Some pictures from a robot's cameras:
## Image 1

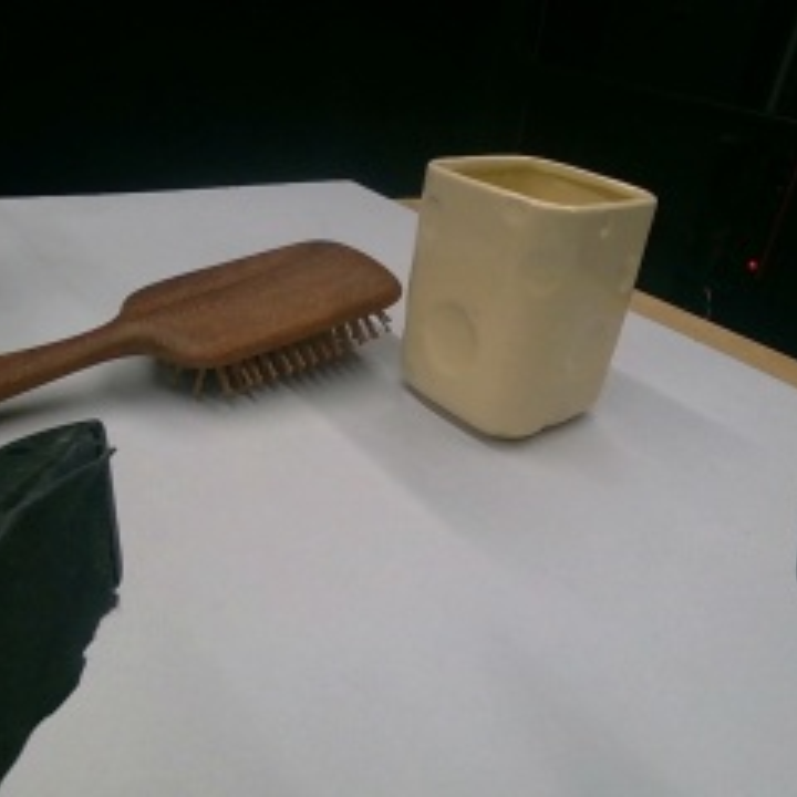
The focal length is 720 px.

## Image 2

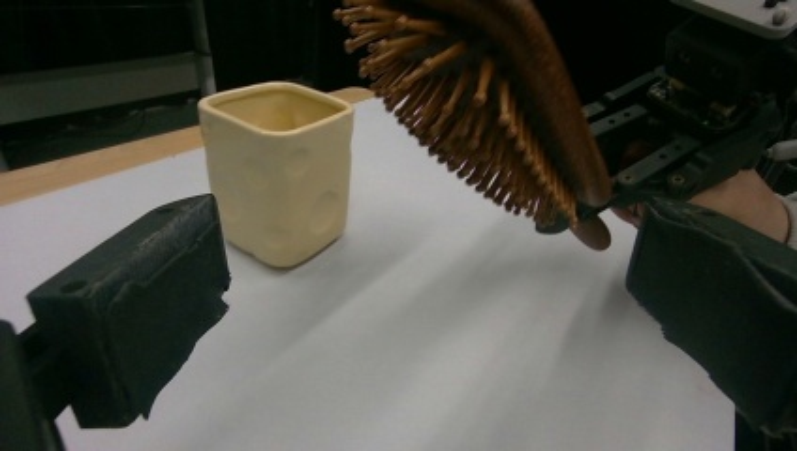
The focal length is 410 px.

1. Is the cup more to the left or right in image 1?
Right.
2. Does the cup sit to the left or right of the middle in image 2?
Left.
